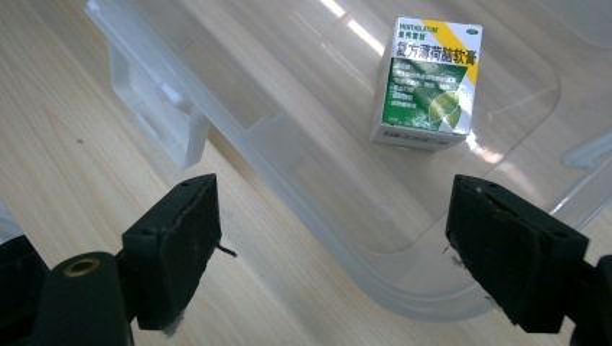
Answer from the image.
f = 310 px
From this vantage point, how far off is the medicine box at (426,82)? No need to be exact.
approx. 163 mm
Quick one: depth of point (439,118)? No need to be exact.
approx. 160 mm
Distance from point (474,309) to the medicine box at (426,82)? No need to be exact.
approx. 112 mm
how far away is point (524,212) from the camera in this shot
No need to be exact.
approx. 72 mm
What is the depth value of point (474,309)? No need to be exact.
approx. 95 mm
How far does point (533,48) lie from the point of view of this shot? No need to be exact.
approx. 210 mm
